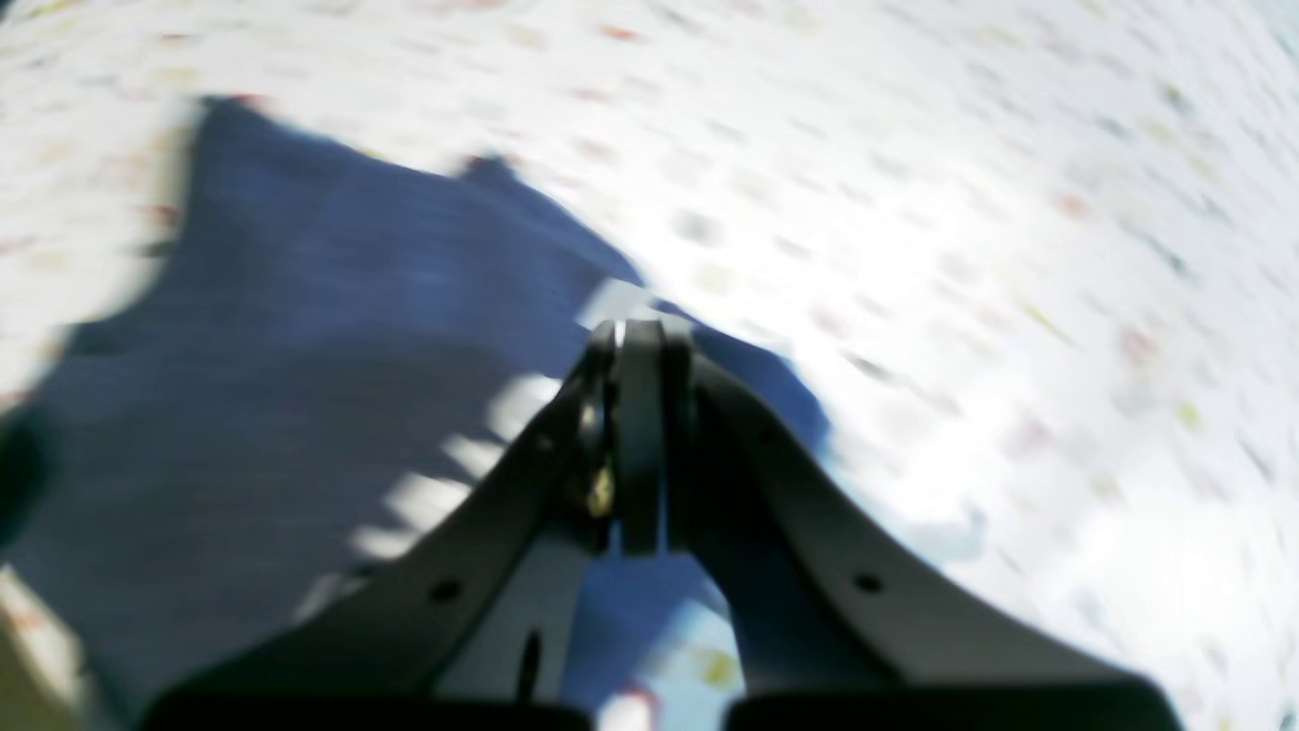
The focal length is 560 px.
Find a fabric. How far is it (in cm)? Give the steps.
Position in the image: (377, 287)
Opposite edges: (66, 620), (438, 175)
Span in the image = sqrt((438 - 66)**2 + (620 - 175)**2) = 580 px
Actual span ~ 20.3 cm
Depth = focal length * actual span / span in the image = 560 * 20.3 / 580 = 19.6 cm
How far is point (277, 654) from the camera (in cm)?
4.9
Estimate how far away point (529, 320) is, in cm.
21.6
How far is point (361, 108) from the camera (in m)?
0.236
